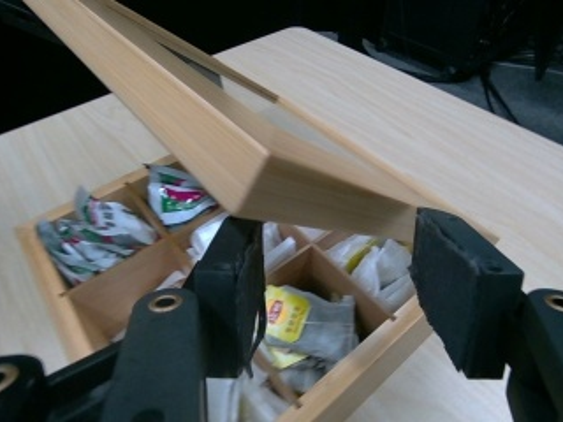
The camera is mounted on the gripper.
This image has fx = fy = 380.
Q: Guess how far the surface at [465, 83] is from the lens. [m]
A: 1.66 meters
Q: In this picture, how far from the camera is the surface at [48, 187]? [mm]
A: 419 millimeters
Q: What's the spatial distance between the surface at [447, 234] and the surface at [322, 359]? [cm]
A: 17 centimeters
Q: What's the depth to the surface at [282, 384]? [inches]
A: 8 inches
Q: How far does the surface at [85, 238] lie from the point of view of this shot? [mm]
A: 279 millimeters
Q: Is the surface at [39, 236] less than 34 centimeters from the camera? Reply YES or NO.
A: YES
